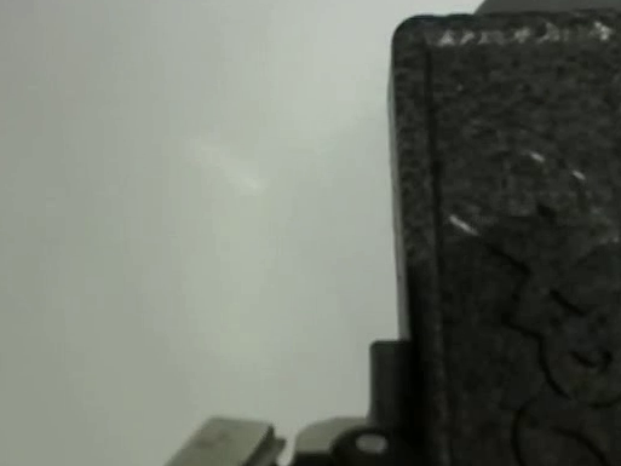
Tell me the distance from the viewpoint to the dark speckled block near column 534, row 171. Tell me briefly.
The dark speckled block near column 534, row 171 sits about 0.160 metres away.
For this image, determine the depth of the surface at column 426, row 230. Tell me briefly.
The depth is 0.155 metres.
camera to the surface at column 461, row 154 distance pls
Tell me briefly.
Roughly 0.161 metres from the viewpoint.
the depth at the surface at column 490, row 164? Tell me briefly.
Maybe 0.160 metres.
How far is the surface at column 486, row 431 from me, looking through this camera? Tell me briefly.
Depth: 0.141 metres.
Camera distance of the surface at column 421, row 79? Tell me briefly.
I'd estimate 0.166 metres.
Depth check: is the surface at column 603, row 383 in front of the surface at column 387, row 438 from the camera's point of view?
no
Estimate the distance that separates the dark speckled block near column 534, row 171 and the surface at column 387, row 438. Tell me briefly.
Straight line: 0.063 metres.
